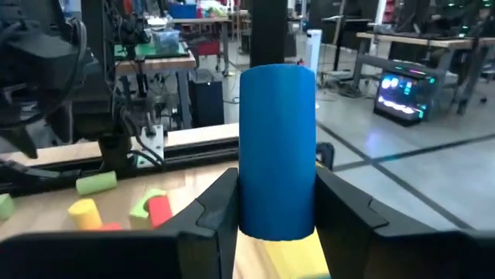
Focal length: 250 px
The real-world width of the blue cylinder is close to 2.7 cm.
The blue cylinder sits 8.5 cm from the camera.
